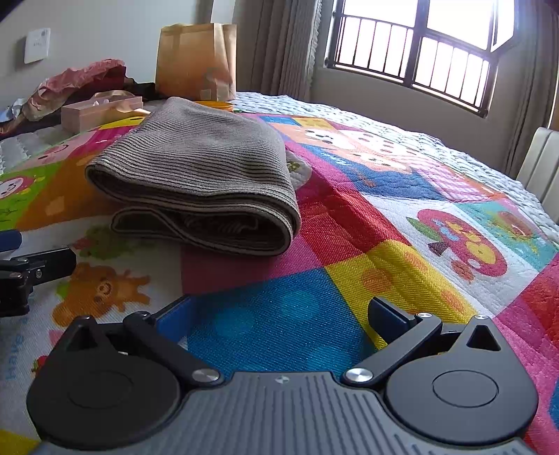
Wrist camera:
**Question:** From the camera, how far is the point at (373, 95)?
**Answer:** ~171.9cm

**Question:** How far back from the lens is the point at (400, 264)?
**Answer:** ~17.9cm

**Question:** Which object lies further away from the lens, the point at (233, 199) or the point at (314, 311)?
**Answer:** the point at (233, 199)

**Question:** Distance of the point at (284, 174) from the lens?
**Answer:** ~21.0cm

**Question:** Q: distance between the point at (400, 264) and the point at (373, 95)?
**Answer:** ~200.0cm

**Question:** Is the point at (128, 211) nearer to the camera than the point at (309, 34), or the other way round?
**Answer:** the point at (128, 211)

